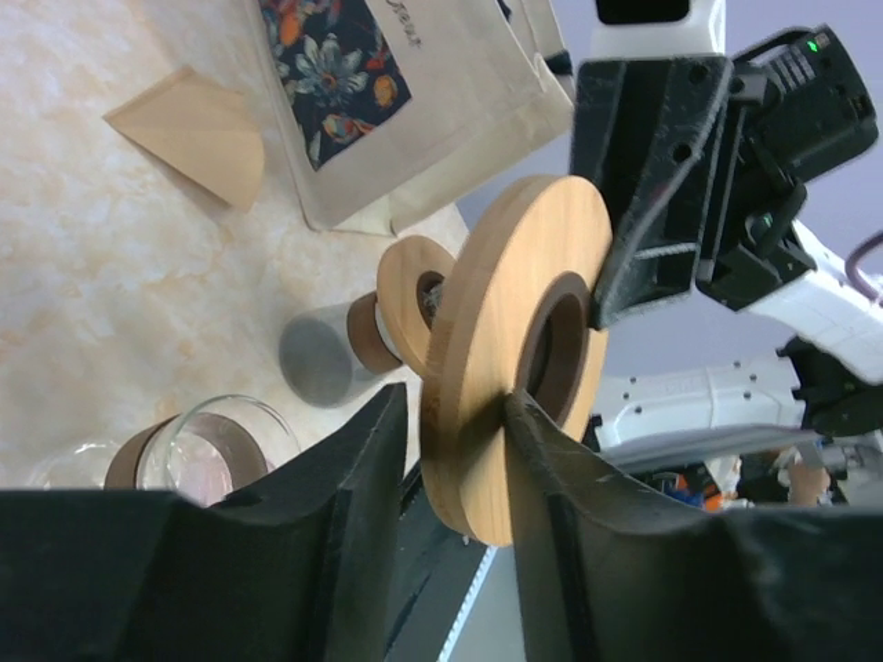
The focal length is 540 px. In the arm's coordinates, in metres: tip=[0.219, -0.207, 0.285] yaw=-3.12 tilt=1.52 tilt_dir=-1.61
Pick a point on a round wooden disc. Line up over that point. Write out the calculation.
Round wooden disc: at (522, 276)
Going straight down, the gripper lands at: (63, 548)
Gap right in the image ≈ -0.009 m (measured in the arm's xy plane; from this camera angle, the point appears right of the landing spot)
Gap up in the image ≈ 0.023 m
Image right, in the arm's axes = (cos(yaw), sin(yaw)) = (cos(-3.12), sin(-3.12)) = (-1.000, -0.022)
Image up, in the arm's axes = (-sin(yaw), cos(yaw)) = (0.022, -1.000)
Move = gap right × image right + gap up × image up = -0.009 × (-1.000, -0.022) + 0.023 × (0.022, -1.000) = (0.010, -0.023) m
Target = tip + move = (0.219, -0.207) + (0.010, -0.023) = (0.229, -0.230) m
Distance to move = √(0.010² + (-0.023)²) = 0.025 m
Lined up before moving (within 0.02 m)? 0.025 ≥ 0.02, so no
